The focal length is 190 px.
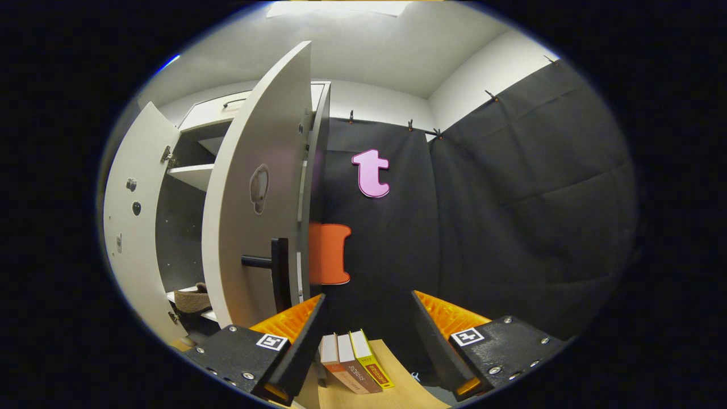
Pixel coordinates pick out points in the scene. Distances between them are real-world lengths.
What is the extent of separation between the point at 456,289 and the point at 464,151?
791mm

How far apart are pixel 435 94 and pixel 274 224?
2320 millimetres

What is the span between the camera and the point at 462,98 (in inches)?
49.21

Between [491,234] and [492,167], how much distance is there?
32.8 centimetres

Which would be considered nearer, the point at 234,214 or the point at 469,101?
the point at 234,214

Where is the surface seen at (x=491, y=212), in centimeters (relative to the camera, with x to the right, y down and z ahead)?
(54.1, 1.6, 63.7)

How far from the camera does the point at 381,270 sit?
78.1cm

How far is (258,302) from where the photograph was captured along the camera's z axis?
0.439 ft

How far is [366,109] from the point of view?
1470 mm

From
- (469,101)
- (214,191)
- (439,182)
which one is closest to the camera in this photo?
(214,191)

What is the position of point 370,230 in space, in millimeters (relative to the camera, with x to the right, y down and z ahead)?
(27, 113, 814)

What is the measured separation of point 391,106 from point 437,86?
80.5 centimetres

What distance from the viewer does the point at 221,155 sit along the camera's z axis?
9.8cm

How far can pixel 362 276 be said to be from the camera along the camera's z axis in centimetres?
76.1

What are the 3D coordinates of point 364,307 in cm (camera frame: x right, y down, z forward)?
(-0.1, 51.9, 72.6)

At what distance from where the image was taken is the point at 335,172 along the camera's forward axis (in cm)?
83.9

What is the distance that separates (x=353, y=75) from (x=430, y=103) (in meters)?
0.98

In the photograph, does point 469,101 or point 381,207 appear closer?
point 381,207

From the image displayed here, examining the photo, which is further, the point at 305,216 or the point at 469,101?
the point at 469,101

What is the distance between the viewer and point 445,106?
1.50 meters

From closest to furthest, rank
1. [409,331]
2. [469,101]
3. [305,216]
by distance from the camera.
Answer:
[305,216], [409,331], [469,101]

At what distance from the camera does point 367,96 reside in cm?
152.8

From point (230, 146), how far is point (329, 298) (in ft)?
2.63
